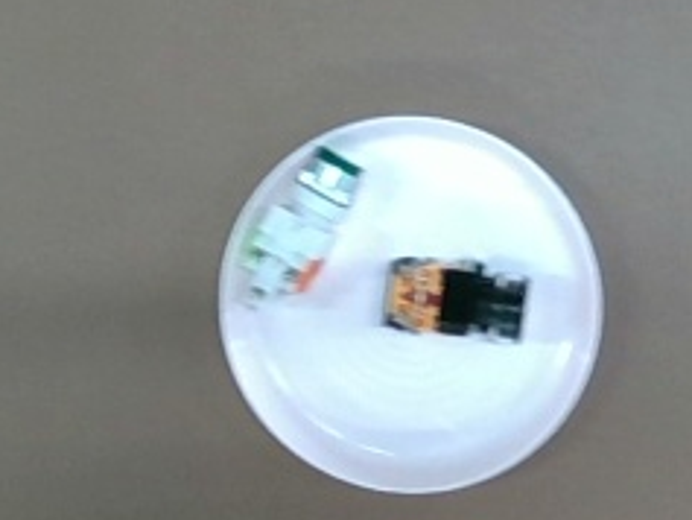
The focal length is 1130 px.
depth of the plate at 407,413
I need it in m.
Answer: 0.57 m
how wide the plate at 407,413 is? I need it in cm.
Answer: 19 cm
